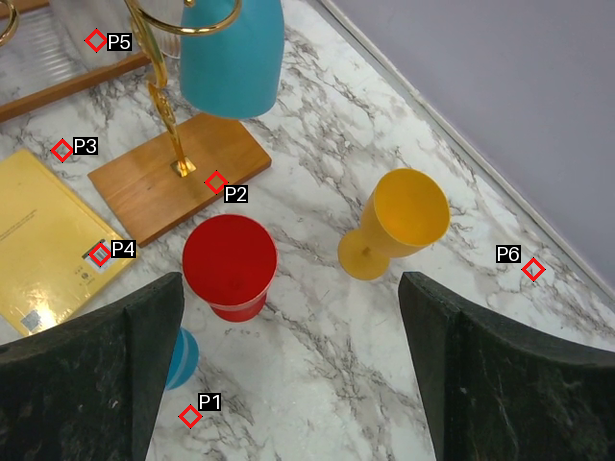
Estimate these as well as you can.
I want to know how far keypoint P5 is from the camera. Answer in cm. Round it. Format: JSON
{"result_cm": 58}
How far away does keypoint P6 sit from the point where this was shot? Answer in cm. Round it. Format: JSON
{"result_cm": 57}
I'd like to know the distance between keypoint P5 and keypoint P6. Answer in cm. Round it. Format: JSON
{"result_cm": 76}
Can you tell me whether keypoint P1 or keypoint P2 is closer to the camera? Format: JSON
{"result": "keypoint P1"}
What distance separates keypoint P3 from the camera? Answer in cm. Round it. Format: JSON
{"result_cm": 51}
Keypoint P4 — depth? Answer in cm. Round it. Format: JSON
{"result_cm": 46}
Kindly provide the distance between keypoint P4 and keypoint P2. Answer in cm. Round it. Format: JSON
{"result_cm": 17}
